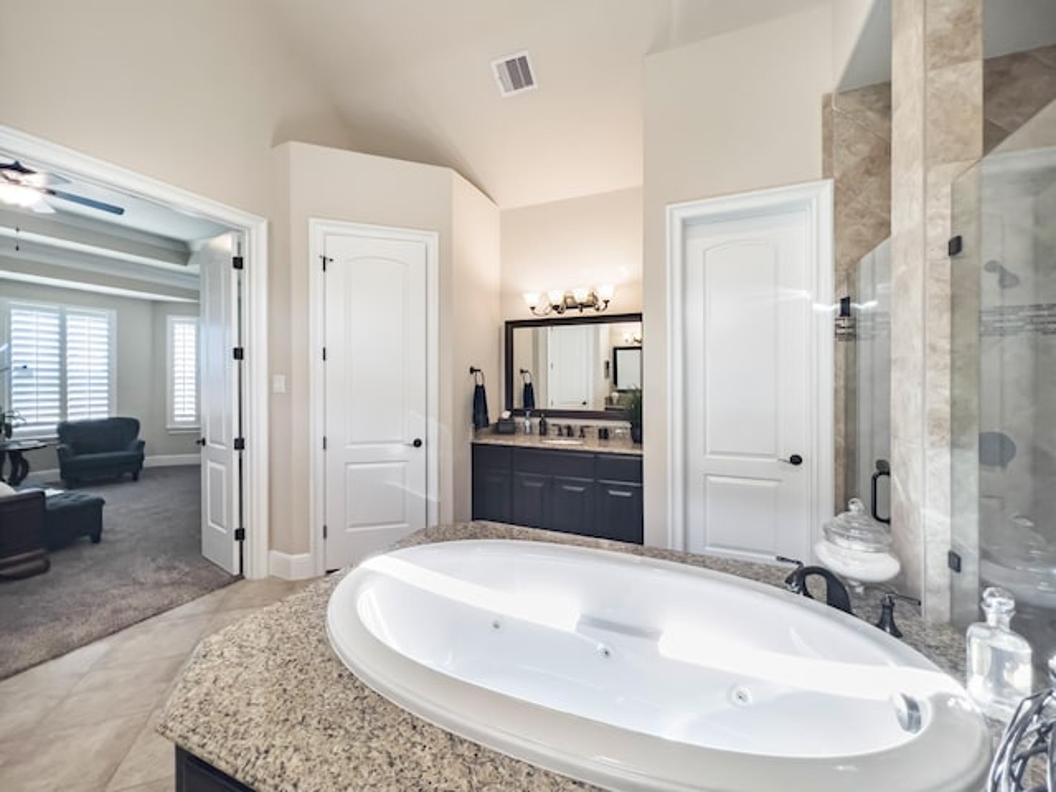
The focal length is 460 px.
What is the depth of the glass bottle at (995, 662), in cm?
87.6
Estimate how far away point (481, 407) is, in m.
3.54
